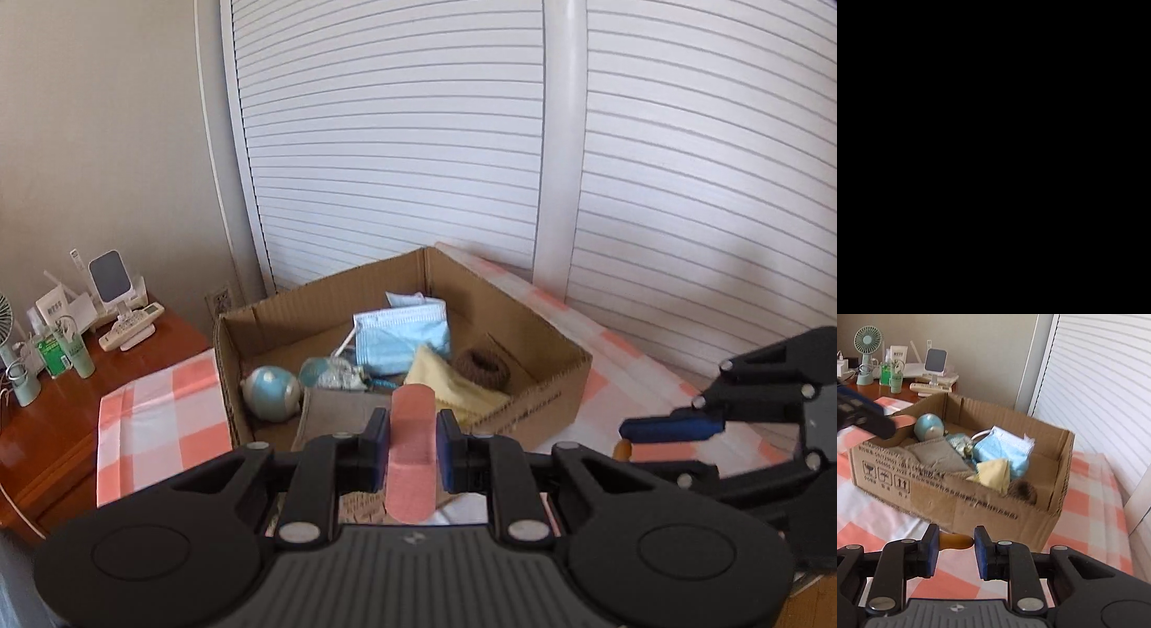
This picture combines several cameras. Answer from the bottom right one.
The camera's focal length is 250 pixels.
distance from the box near column 982, row 511 to the fan near column 868, row 343	77.4 centimetres
depth reading for the box near column 982, row 511	24.4 centimetres
pixel column 928, row 486 distance to camera	25.1 centimetres
